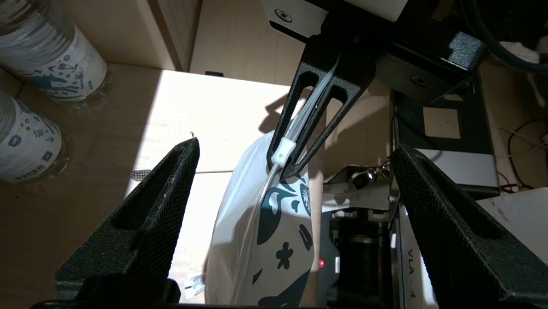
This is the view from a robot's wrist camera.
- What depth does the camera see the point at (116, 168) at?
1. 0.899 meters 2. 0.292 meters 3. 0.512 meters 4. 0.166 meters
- 2. 0.292 meters
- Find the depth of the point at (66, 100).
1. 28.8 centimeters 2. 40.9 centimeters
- 1. 28.8 centimeters
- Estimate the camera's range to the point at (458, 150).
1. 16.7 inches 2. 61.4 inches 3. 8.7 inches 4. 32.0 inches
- 1. 16.7 inches
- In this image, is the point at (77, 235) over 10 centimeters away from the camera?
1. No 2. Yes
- 2. Yes
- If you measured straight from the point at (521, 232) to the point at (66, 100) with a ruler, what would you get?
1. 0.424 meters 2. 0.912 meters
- 1. 0.424 meters
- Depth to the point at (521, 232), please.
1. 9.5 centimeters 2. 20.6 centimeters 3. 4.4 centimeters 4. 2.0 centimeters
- 2. 20.6 centimeters
